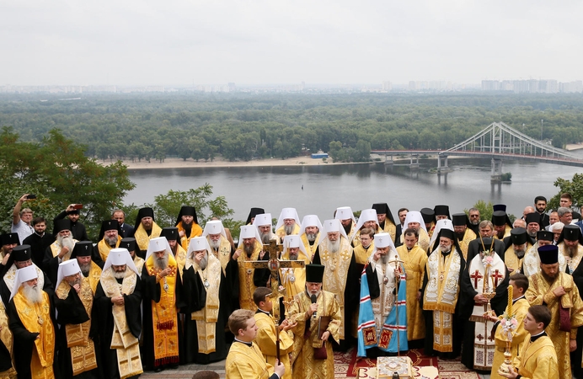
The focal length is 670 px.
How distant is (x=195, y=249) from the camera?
8.68 m

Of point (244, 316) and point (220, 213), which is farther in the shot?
point (220, 213)

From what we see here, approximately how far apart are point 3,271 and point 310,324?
3.76 metres

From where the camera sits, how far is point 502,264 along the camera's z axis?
8.09m

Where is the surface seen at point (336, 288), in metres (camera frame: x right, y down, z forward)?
(0.61, 1.33, 9.06)

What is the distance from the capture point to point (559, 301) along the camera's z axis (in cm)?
735

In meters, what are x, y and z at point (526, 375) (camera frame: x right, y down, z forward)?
(1.95, 1.54, 5.59)

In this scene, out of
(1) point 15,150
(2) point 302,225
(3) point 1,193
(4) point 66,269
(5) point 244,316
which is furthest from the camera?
(1) point 15,150

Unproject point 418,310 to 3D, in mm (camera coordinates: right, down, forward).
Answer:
(1668, 1590, 8852)

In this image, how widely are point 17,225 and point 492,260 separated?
23.1 feet

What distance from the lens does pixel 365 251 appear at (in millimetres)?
9102

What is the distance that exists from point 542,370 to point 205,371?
8.99 ft

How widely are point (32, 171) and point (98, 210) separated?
405cm

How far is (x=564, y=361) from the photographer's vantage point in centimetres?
743

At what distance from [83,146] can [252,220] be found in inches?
1129

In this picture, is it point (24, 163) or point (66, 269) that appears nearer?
point (66, 269)

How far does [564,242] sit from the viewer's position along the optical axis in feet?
26.4

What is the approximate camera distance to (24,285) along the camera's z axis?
24.9 ft

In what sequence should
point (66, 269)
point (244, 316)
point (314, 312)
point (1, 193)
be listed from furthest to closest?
point (1, 193)
point (66, 269)
point (314, 312)
point (244, 316)

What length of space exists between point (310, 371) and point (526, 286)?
2.30 m

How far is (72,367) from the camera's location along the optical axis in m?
8.06

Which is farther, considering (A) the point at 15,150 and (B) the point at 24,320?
(A) the point at 15,150

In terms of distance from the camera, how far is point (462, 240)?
376 inches
